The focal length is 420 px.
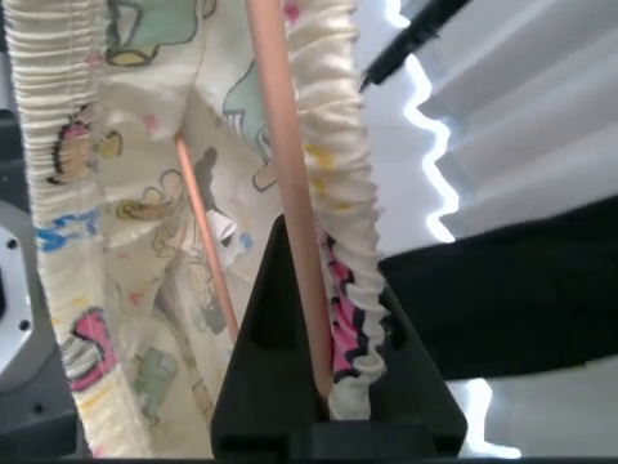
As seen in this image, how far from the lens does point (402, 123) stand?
136.8 cm

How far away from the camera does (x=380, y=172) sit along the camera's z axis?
1.299 metres

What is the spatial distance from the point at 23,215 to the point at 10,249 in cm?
3.0

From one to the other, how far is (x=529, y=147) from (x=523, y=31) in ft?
0.984

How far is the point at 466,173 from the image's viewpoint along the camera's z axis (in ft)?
4.365

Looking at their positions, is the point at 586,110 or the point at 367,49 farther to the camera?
the point at 367,49

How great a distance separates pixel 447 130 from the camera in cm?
137.5

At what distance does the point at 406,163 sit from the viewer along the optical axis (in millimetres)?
1343

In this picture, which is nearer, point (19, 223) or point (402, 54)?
point (19, 223)

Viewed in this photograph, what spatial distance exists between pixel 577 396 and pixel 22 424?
50.11 inches

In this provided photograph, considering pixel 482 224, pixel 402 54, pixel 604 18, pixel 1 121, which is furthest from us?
pixel 482 224

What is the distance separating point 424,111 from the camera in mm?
1394

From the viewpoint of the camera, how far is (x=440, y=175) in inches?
53.98

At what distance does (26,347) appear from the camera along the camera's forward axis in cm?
28.4

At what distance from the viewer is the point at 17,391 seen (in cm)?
28.8

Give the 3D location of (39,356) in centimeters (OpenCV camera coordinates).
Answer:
(-20.2, 9.3, 29.2)

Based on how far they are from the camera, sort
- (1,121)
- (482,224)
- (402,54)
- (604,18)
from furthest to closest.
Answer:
(482,224) → (604,18) → (402,54) → (1,121)

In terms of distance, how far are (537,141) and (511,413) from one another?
2.594 ft

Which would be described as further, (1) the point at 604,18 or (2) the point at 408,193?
(2) the point at 408,193

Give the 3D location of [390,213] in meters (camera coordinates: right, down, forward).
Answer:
(0.244, -0.057, 1.285)

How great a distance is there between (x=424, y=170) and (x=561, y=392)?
0.730 meters

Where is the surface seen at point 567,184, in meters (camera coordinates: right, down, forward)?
(0.626, -0.115, 1.055)

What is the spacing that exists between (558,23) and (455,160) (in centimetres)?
43.2
